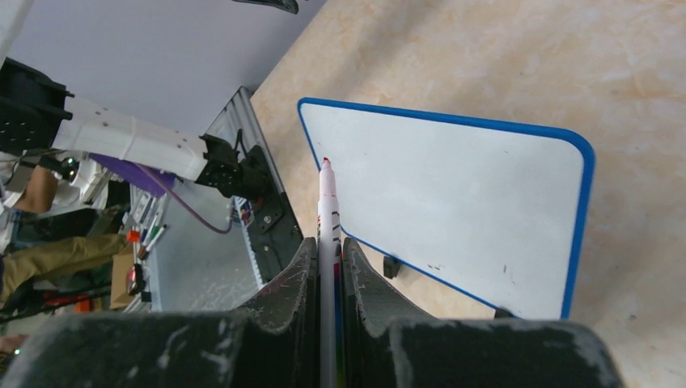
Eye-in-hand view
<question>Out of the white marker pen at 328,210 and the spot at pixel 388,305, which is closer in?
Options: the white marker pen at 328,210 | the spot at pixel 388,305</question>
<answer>the spot at pixel 388,305</answer>
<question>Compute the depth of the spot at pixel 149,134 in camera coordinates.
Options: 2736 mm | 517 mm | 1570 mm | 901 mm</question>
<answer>517 mm</answer>
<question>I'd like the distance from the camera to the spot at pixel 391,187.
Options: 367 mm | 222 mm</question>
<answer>367 mm</answer>
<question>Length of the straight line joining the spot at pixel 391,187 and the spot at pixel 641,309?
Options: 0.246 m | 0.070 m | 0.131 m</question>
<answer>0.246 m</answer>
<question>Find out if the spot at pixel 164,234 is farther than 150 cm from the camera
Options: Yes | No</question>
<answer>No</answer>
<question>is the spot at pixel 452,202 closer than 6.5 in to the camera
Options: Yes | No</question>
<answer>No</answer>
